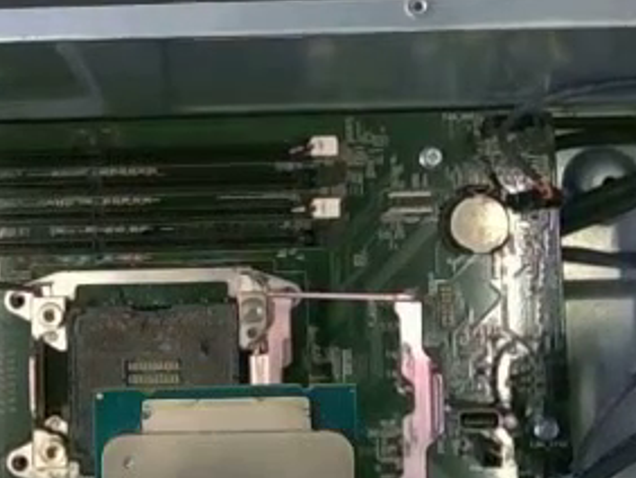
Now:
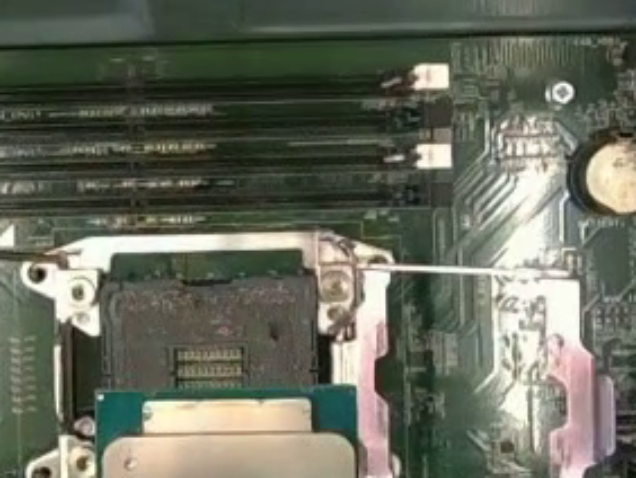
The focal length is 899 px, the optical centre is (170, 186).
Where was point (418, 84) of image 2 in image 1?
[314, 151]
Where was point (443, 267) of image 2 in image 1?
[341, 294]
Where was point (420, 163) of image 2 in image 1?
[316, 213]
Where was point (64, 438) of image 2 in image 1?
[37, 433]
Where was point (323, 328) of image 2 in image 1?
[244, 344]
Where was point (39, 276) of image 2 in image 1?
[19, 302]
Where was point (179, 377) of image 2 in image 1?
[129, 383]
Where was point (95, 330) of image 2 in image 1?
[63, 346]
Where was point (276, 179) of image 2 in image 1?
[206, 225]
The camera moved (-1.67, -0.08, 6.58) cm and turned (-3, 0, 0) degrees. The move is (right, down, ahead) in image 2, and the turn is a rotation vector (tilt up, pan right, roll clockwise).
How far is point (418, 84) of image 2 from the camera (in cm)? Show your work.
Match in image 1: (314, 151)
Lens distortion: small
Without the rotation = (314, 151) rotated by (3, 0, 0) degrees = (314, 104)
Disparity in x = 314 - 418 = -104 px
Pixels from centre = 314 - 170 = 144 px
Depth = (focal length * move right - pixels from centre * move ahead) / disparity = (899 * (-1.67) - 144 * 6.58) / (-104) = (-1501.33 - 947.52) / (-104) = -2448.85 / (-104) = 23.5 cm
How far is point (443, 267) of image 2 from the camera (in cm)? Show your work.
Match in image 1: (341, 294)
Lens distortion: small
Without the rotation = (341, 294) rotated by (3, 0, 0) degrees = (340, 247)
Disparity in x = 340 - 443 = -103 px
Pixels from centre = 340 - 170 = 170 px
Depth = (focal length * move right - pixels from centre * move ahead) / disparity = (899 * (-1.67) - 170 * 6.58) / (-103) = (-1501.33 - 1118.6) / (-103) = -2619.93 / (-103) = 25.4 cm
